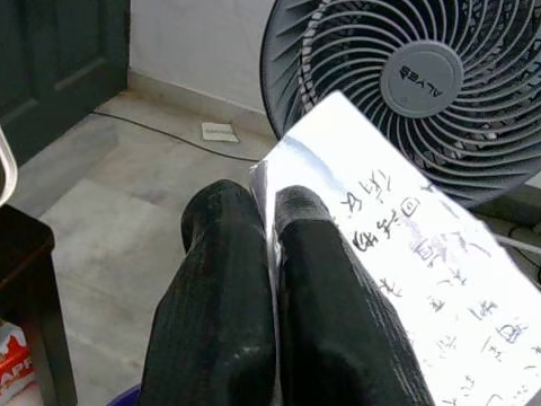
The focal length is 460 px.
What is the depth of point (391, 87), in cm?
37.5
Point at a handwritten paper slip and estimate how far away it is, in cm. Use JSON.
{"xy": [414, 300], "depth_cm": 10.4}
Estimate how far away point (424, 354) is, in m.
0.101
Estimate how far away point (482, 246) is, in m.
0.106
